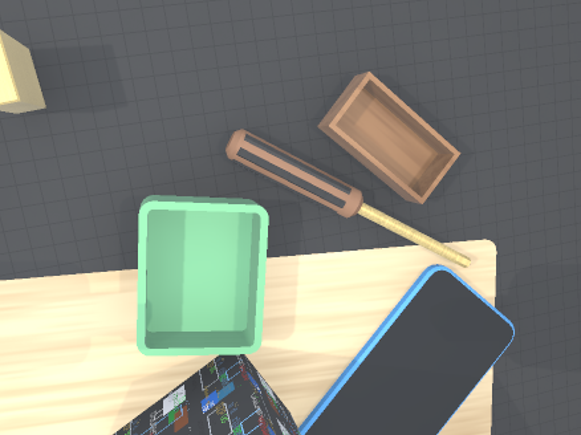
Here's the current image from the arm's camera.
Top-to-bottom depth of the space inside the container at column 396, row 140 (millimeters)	19 millimetres
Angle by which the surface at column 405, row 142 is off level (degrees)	0°
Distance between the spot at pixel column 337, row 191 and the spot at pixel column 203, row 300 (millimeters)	91 millimetres
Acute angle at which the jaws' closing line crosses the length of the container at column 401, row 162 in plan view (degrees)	36°
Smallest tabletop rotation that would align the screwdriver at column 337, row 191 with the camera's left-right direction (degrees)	27°
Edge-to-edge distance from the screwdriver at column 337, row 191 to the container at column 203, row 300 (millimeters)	13 millimetres
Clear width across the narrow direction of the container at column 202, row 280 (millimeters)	54 millimetres
